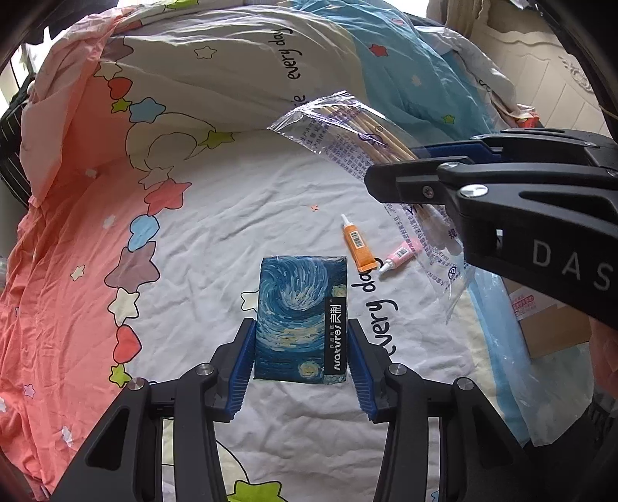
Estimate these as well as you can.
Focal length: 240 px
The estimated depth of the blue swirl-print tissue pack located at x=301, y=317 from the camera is 0.110 m.
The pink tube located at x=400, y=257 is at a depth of 0.265 m.
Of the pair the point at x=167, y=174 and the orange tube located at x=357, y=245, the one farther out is the point at x=167, y=174.
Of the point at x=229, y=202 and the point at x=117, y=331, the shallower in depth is the point at x=117, y=331.
